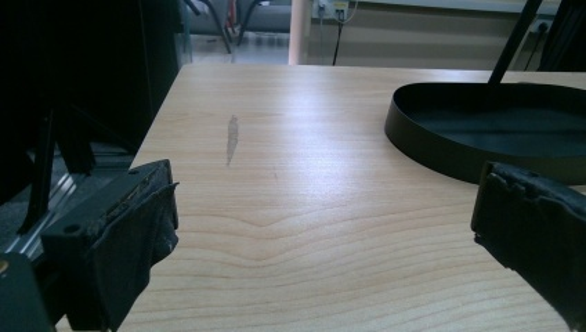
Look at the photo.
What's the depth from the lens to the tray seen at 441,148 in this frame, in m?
roughly 0.244 meters
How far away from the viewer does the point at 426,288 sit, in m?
roughly 0.158 meters
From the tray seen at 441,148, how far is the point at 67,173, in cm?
roughly 149.5 centimeters
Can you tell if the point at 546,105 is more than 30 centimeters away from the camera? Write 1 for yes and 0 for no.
1
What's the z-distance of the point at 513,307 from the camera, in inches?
roughly 6.0 inches
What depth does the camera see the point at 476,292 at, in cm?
roughly 15.8 centimeters
